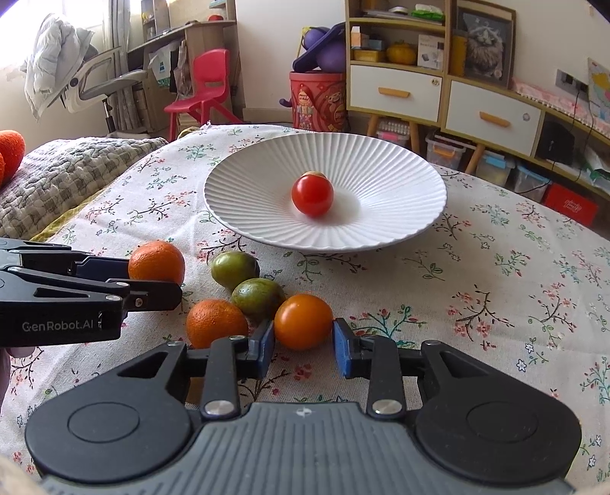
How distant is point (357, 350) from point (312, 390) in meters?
0.060

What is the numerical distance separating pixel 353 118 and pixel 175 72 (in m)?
0.990

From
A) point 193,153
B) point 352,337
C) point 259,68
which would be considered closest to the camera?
point 352,337

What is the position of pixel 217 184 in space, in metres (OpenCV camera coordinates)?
(-0.074, -0.065, 0.234)

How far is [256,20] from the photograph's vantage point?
112.6cm

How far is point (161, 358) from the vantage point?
78 millimetres

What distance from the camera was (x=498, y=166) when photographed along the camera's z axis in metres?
0.883

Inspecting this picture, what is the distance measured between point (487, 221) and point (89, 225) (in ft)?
1.458

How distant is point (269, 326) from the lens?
126 millimetres

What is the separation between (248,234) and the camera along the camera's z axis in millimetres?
173

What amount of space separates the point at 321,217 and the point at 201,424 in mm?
210

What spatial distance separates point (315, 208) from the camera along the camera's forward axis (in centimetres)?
23.3

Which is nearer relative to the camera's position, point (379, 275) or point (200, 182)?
point (379, 275)

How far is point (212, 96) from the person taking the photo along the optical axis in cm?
112.4

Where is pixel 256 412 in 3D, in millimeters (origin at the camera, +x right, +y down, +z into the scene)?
(-10, 33, 55)

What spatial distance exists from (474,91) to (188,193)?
98.4 cm

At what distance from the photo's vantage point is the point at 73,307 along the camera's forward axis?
82 millimetres

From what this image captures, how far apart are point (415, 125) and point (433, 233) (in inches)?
37.10

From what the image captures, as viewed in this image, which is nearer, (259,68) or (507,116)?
(507,116)

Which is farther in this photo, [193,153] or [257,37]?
[257,37]

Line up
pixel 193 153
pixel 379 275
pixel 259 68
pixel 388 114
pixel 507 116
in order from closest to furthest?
pixel 379 275, pixel 193 153, pixel 507 116, pixel 388 114, pixel 259 68

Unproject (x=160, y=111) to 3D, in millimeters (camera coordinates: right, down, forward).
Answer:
(-1009, -1046, 1633)

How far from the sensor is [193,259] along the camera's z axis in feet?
0.710
